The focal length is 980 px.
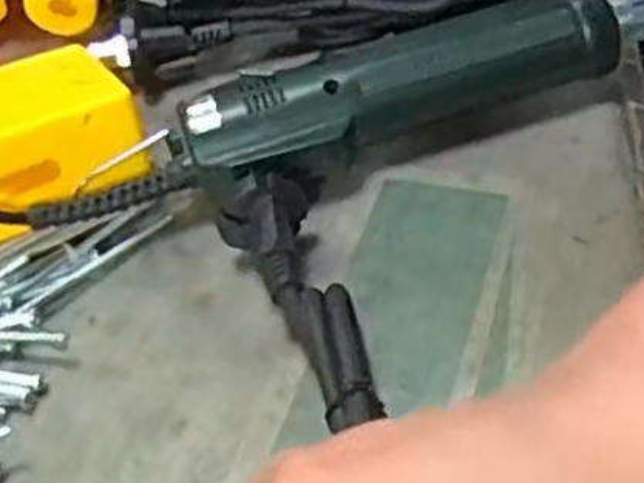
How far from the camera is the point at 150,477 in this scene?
0.327m

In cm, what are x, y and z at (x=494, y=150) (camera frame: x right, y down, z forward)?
(7.1, -3.7, 39.7)

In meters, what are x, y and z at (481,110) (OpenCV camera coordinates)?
(0.066, -0.055, 0.400)

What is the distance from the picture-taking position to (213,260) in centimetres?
38.4

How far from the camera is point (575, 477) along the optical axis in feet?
0.511

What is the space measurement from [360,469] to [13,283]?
256 millimetres

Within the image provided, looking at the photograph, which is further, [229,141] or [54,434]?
[229,141]

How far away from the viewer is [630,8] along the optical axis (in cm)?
40.1

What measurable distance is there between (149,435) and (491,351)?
117 mm

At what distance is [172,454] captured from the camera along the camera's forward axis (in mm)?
331

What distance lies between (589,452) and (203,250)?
0.814ft

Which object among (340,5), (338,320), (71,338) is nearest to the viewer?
(338,320)

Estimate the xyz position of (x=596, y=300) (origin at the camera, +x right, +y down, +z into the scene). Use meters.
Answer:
(0.098, 0.021, 0.340)

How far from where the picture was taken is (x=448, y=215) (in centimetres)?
37.7

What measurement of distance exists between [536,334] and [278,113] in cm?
13.1

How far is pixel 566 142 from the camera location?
395 mm

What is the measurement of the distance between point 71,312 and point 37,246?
3.1 cm

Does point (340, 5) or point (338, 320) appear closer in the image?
point (338, 320)

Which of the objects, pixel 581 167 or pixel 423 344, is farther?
pixel 581 167

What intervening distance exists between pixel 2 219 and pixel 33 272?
2.6 cm

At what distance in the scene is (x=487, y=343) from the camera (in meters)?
0.336

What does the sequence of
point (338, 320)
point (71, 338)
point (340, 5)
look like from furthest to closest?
point (340, 5) → point (71, 338) → point (338, 320)

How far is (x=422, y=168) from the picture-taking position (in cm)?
39.8
